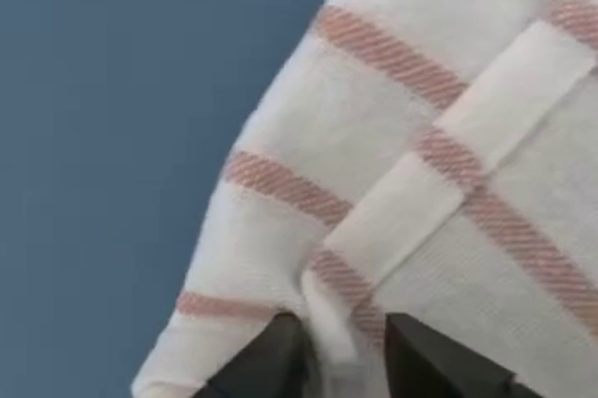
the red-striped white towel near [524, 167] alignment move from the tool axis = 1.3 inches to the right, 1.4 inches up
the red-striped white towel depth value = 4.0 inches
